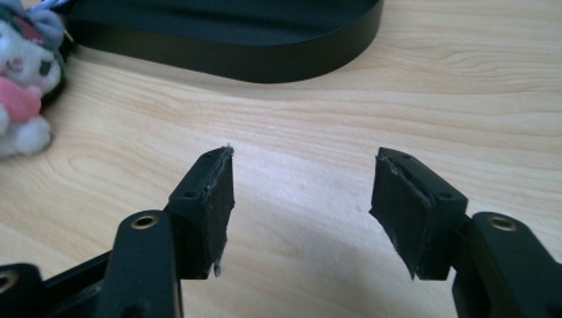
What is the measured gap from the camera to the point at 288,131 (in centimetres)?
16.9

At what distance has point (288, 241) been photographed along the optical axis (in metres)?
0.134

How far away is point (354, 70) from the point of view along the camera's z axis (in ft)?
0.626

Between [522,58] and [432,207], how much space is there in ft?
0.578

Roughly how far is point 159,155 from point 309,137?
0.089 m

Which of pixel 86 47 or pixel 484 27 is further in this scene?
pixel 86 47

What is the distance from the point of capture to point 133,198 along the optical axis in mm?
157

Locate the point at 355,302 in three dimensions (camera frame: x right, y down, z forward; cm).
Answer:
(3.1, 5.9, 11.7)

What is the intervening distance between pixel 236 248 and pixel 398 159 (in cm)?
8.4

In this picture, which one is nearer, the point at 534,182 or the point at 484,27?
the point at 534,182

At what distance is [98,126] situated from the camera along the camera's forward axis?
190mm

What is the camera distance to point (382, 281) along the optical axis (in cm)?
12.0

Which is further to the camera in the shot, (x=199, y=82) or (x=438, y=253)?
(x=199, y=82)

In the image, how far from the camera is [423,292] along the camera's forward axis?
11.6 cm

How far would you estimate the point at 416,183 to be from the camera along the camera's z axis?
7.7 cm

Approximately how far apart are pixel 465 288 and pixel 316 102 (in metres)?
0.132

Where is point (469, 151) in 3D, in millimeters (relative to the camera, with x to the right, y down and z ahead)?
(98, -4, 149)
